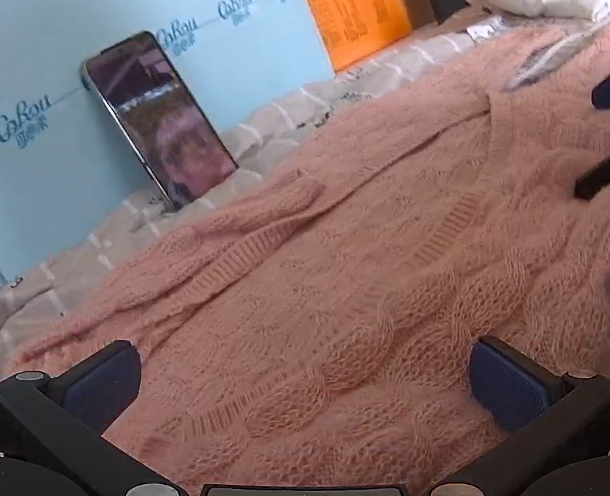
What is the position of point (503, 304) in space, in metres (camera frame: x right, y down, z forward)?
(0.067, 0.020, 0.167)

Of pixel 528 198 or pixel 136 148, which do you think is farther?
pixel 136 148

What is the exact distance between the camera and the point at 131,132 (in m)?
0.398

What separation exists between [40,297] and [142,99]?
0.600 ft

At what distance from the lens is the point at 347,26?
68.5cm

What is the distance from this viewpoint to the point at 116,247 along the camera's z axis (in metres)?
0.365

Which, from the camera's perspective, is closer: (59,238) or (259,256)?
(259,256)

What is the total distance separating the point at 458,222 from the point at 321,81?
1.230ft

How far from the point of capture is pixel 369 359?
0.597ft

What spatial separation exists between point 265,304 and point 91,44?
0.963 ft

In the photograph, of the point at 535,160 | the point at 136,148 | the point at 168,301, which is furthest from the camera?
the point at 136,148

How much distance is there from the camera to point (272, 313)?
234 mm

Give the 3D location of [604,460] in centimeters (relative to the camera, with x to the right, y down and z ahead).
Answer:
(4.4, 3.2, 6.3)

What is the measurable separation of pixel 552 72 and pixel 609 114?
113mm

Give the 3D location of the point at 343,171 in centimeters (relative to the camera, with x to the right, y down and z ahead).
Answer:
(2.5, -4.9, 33.0)

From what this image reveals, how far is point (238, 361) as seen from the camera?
0.218 meters

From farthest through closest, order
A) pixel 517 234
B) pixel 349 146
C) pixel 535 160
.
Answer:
1. pixel 349 146
2. pixel 535 160
3. pixel 517 234

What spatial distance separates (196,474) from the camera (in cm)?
16.8

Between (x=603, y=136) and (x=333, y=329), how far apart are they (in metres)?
0.166

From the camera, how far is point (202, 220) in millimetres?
307

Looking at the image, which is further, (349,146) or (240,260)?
(349,146)

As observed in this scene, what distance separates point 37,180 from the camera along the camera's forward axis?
1.195 ft

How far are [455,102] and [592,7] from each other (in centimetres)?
27.2
